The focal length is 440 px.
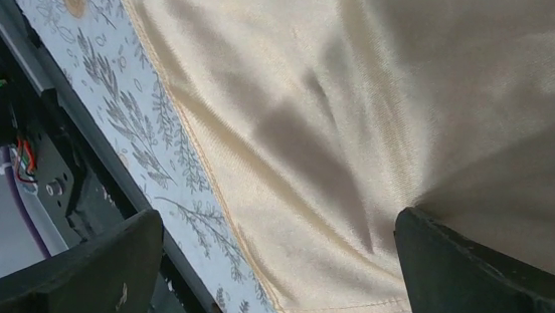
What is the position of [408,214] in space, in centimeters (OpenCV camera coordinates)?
(4.1, 1.8, 13.6)

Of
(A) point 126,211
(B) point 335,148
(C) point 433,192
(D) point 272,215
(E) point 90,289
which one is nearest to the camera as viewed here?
(E) point 90,289

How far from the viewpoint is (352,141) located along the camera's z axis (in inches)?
6.14

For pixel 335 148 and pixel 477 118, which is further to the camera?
pixel 335 148

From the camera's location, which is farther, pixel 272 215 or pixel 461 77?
pixel 272 215

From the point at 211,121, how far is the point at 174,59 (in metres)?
0.036

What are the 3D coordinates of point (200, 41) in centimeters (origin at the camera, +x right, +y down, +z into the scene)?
(-3.4, -5.1, 19.3)

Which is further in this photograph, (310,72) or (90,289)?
(310,72)

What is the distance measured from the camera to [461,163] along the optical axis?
0.131 m

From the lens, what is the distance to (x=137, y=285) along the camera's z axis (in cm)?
12.0

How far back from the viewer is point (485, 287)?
8.3cm

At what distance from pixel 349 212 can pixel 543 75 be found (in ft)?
0.266

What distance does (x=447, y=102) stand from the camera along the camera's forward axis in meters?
0.129

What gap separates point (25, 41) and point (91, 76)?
0.313ft

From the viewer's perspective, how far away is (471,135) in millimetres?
127

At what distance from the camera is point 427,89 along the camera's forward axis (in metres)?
0.132

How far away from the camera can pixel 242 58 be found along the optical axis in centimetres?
18.0

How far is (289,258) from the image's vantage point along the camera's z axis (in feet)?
0.652

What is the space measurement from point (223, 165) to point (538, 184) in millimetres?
133

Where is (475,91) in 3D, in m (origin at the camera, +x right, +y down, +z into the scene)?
(0.056, -0.018, 0.123)

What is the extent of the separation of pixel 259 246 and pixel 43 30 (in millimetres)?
214

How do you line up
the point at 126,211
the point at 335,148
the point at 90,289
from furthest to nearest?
the point at 126,211, the point at 335,148, the point at 90,289

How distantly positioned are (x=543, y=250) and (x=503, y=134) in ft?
0.120
